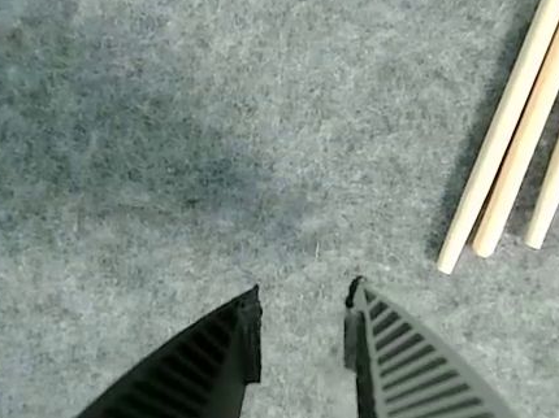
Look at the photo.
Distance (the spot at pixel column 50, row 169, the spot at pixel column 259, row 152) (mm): 57
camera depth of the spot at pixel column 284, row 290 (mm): 160
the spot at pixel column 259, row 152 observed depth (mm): 155
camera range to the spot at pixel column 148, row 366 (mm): 102
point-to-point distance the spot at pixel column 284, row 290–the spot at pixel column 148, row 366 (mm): 62
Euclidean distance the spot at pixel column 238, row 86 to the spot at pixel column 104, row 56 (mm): 36
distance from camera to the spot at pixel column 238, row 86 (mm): 152
